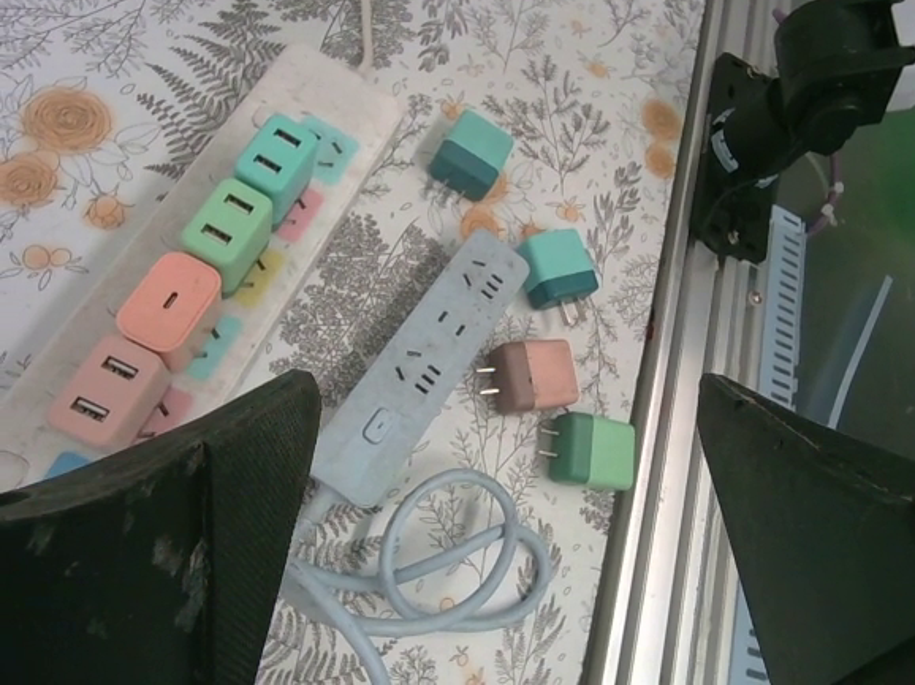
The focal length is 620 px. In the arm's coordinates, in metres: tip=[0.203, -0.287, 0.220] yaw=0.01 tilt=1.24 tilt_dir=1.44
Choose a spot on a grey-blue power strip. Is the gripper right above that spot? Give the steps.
Grey-blue power strip: at (368, 443)
Where the gripper would land: (373, 459)
Error right in the image: about -0.004 m
Error up in the image: about 0.008 m
Image right, in the arm's axes = (cos(yaw), sin(yaw)) = (cos(0.01), sin(0.01)) = (1.000, 0.010)
Image up, in the arm's axes = (-sin(yaw), cos(yaw)) = (-0.010, 1.000)
Move = error right * image right + error up * image up = -0.004 * (1.000, 0.010) + 0.008 * (-0.010, 1.000) = (-0.004, 0.008) m
Target = tip + move = (0.203, -0.287) + (-0.004, 0.008) = (0.199, -0.279) m
Length of the move = sqrt((-0.004)^2 + 0.008^2) = 0.009 m
Lined up (within 0.02 m)? 0.009 < 0.02, so yes
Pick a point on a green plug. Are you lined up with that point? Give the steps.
Green plug: at (592, 454)
Where the gripper would land: (373, 459)
Error right in the image: about 0.128 m
Error up in the image: about 0.009 m
Image right, in the arm's axes = (cos(yaw), sin(yaw)) = (cos(0.01), sin(0.01)) = (1.000, 0.010)
Image up, in the arm's axes = (-sin(yaw), cos(yaw)) = (-0.010, 1.000)
Move = error right * image right + error up * image up = 0.128 * (1.000, 0.010) + 0.009 * (-0.010, 1.000) = (0.128, 0.010) m
Target = tip + move = (0.203, -0.287) + (0.128, 0.010) = (0.331, -0.277) m
Length of the move = sqrt(0.128^2 + 0.010^2) = 0.128 m
Lined up (within 0.02 m)? 0.128 >= 0.02, so no
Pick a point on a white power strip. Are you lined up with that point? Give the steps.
White power strip: at (307, 84)
Where the gripper would land: (373, 459)
Error right in the image: about -0.056 m
Error up in the image: about 0.211 m
Image right, in the arm's axes = (cos(yaw), sin(yaw)) = (cos(0.01), sin(0.01)) = (1.000, 0.010)
Image up, in the arm's axes = (-sin(yaw), cos(yaw)) = (-0.010, 1.000)
Move = error right * image right + error up * image up = -0.056 * (1.000, 0.010) + 0.211 * (-0.010, 1.000) = (-0.058, 0.210) m
Target = tip + move = (0.203, -0.287) + (-0.058, 0.210) = (0.145, -0.077) m
Length of the move = sqrt((-0.058)^2 + 0.210^2) = 0.218 m
Lined up (within 0.02 m)? 0.218 >= 0.02, so no
